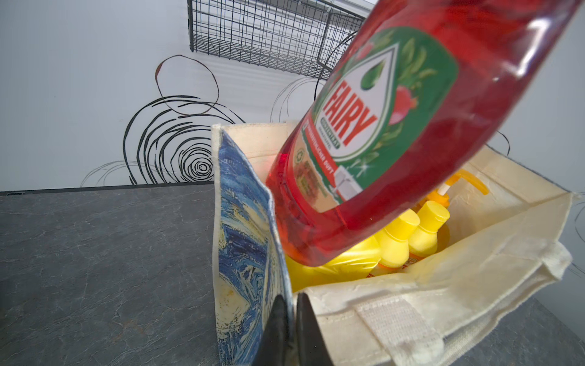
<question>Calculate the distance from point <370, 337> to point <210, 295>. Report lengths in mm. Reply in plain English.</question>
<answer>300 millimeters or so.</answer>
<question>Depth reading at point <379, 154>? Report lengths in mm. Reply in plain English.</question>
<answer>83 millimeters from the camera.</answer>
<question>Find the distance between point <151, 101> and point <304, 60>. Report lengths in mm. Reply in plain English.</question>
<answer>approx 348 millimeters</answer>
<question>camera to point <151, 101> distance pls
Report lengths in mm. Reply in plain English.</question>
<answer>That's 432 millimeters.</answer>
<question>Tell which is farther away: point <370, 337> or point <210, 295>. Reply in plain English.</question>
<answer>Point <210, 295>, it's more distant.</answer>
